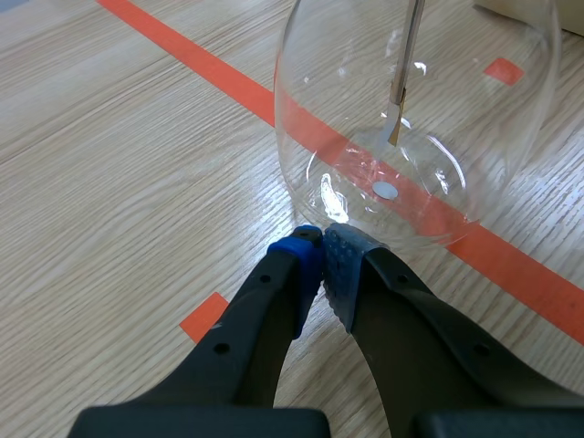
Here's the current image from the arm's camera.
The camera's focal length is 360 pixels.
Query: Compute the depth of the thin metal rod at x=407, y=54 in camera coordinates. Answer in a sentence.
Result: The camera sees the thin metal rod at x=407, y=54 at a depth of 12.0 cm.
Query: Compute the depth of the surface at x=297, y=278 in camera coordinates. Answer in a sentence.
Result: The camera sees the surface at x=297, y=278 at a depth of 10.2 cm.
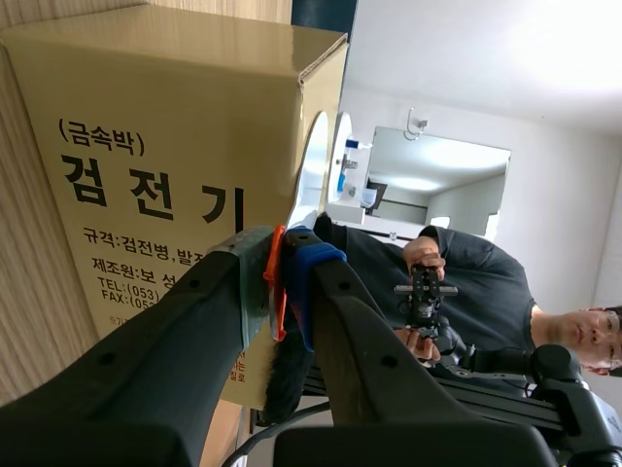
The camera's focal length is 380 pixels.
Query: Compute the depth of the surface at x=474, y=120 in camera coordinates. Answer in a sentence.
Result: The camera sees the surface at x=474, y=120 at a depth of 251.7 cm.
Query: Compute the depth of the cardboard box at x=175, y=88 in camera coordinates. Answer in a sentence.
Result: The camera sees the cardboard box at x=175, y=88 at a depth of 11.6 cm.
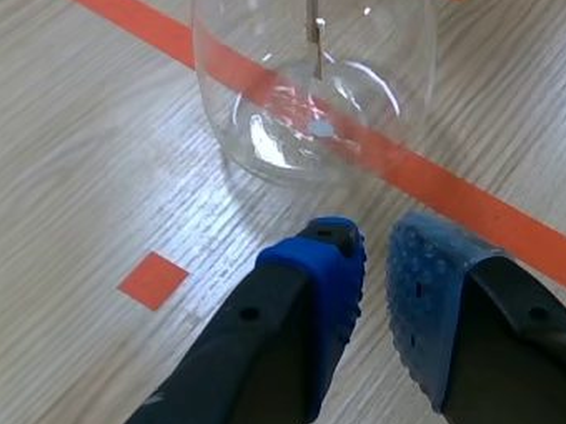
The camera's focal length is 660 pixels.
Query: Compute the depth of the flask at x=313, y=57 in camera coordinates. Answer in a sentence.
Result: The camera sees the flask at x=313, y=57 at a depth of 22.0 cm.
Query: Compute the depth of the surface at x=158, y=87 in camera coordinates. Answer in a sentence.
Result: The camera sees the surface at x=158, y=87 at a depth of 31.4 cm.
